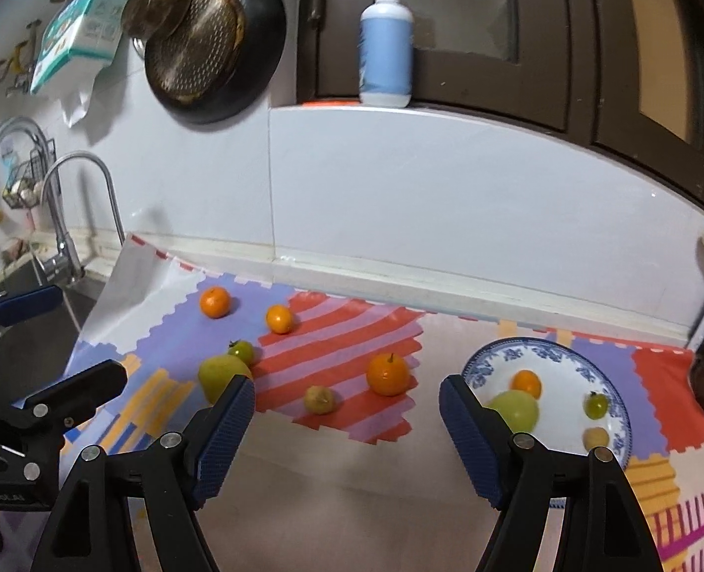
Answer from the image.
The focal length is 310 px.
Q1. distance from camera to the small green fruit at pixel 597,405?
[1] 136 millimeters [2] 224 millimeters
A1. [2] 224 millimeters

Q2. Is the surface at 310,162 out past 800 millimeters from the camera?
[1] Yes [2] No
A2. [2] No

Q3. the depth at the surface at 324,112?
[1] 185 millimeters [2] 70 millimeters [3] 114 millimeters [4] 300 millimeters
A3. [4] 300 millimeters

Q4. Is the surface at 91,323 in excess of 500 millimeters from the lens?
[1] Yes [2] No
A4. [2] No

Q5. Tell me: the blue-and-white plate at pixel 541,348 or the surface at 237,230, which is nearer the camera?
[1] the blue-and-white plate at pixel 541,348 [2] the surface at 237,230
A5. [1] the blue-and-white plate at pixel 541,348

